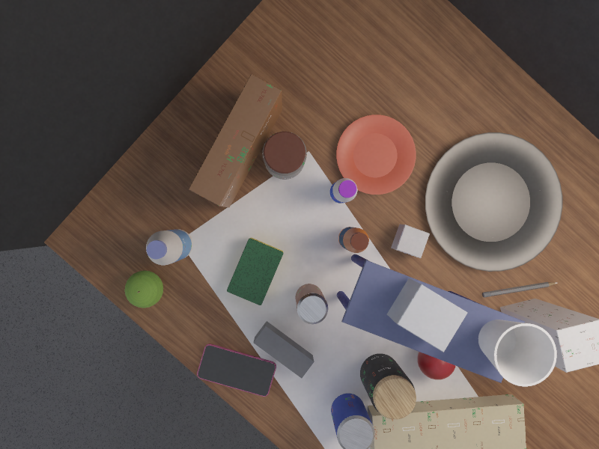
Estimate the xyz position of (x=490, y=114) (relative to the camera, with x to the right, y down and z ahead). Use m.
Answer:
(0.375, -0.215, 1.015)

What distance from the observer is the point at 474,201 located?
1.01 meters

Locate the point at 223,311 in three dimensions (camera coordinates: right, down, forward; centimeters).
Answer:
(-14.7, 16.9, 100.5)

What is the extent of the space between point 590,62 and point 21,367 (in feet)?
6.59

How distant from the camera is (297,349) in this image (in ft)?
3.15

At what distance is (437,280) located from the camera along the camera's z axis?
101.7 cm

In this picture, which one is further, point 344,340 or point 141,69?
point 344,340

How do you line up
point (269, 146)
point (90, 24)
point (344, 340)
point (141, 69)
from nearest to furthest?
point (90, 24), point (141, 69), point (269, 146), point (344, 340)

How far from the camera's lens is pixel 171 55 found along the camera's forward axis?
2.753 feet

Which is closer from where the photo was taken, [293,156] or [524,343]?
[524,343]

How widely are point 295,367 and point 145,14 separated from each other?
0.64 m

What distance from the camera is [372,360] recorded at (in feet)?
3.21

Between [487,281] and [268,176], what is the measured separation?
478 mm

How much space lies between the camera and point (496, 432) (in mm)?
968

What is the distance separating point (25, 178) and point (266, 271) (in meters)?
0.43

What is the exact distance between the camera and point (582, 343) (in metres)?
0.81

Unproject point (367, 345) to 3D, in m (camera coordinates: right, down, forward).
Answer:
(0.133, 0.237, 1.014)

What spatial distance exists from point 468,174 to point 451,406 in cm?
44.5

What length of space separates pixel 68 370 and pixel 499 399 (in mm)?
1559

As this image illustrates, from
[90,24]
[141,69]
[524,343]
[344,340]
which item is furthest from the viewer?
[344,340]

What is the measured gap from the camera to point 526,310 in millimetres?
956

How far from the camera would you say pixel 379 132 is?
3.294ft

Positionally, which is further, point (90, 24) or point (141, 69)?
point (141, 69)
